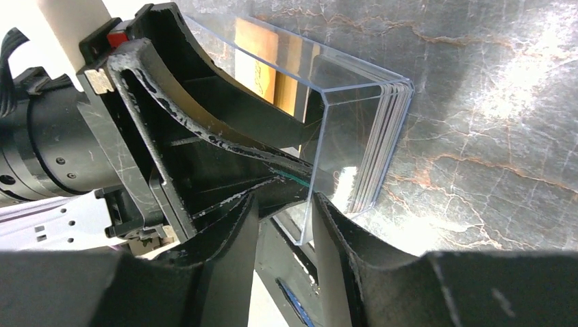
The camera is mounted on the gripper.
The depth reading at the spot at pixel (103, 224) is thirty-three centimetres.
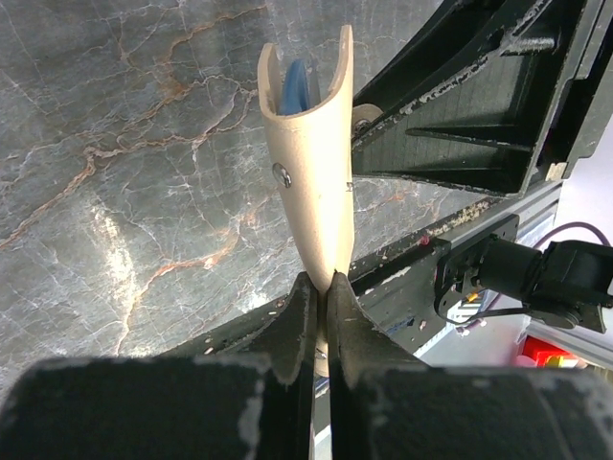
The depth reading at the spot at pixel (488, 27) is fourteen centimetres.
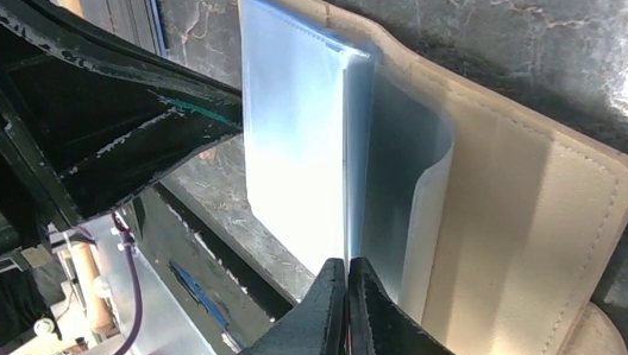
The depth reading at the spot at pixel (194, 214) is thirty-seven centimetres.
